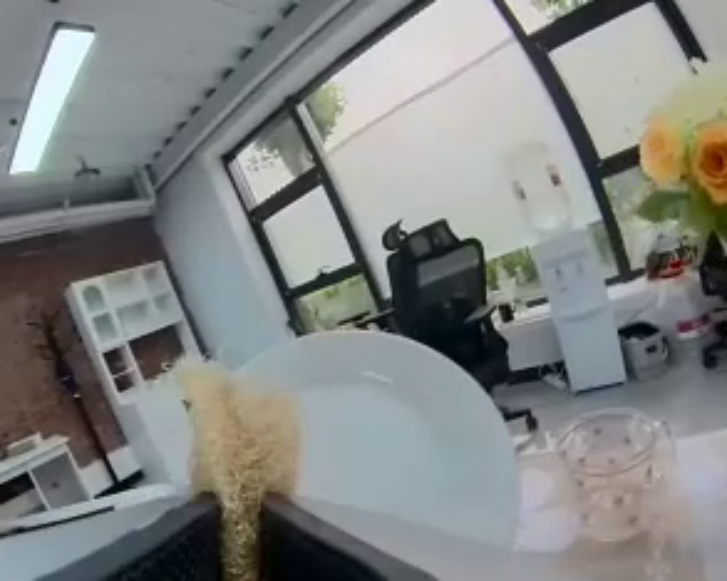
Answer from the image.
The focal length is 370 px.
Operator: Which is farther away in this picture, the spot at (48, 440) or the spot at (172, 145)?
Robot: spot at (172, 145)
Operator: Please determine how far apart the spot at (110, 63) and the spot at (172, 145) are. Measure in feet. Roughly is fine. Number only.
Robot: 4
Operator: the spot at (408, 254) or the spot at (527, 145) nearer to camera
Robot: spot at (527, 145)
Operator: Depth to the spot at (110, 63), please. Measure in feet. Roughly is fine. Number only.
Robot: 6
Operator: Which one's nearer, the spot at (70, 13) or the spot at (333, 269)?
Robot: spot at (70, 13)
